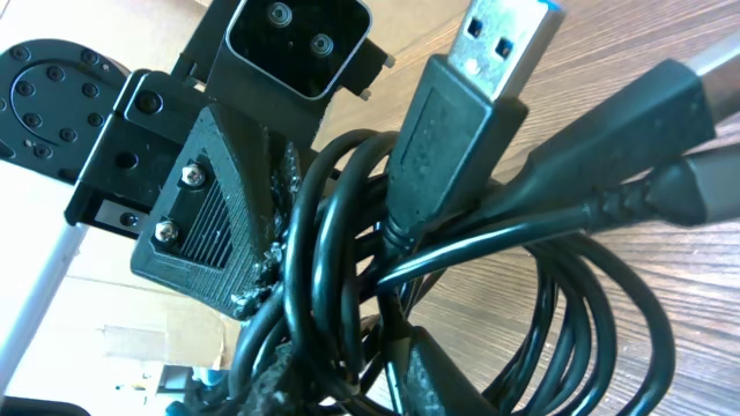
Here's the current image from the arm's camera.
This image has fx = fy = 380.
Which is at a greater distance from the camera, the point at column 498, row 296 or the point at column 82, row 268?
That would be the point at column 82, row 268.

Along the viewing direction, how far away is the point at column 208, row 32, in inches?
It's roughly 8.0 inches from the lens.

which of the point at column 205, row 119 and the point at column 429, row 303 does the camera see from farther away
The point at column 429, row 303 is deeper.

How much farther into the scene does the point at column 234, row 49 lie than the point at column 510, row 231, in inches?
Roughly 2.4 inches farther from the camera.

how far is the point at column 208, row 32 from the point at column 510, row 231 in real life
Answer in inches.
I'd say 7.7 inches.

